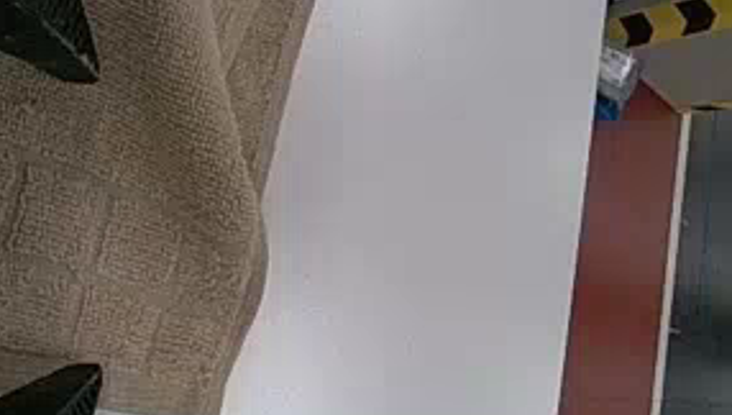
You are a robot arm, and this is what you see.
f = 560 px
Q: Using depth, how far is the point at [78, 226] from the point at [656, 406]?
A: Just about 2.92 meters.
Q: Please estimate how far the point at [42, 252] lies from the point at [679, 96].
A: It's about 2.79 meters.
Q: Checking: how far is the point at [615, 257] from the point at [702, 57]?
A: It's about 0.81 meters.
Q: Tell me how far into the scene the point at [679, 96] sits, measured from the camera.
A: That's 2.51 meters.
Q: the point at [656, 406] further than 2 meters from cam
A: Yes.
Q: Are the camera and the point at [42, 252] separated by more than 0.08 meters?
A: Yes.
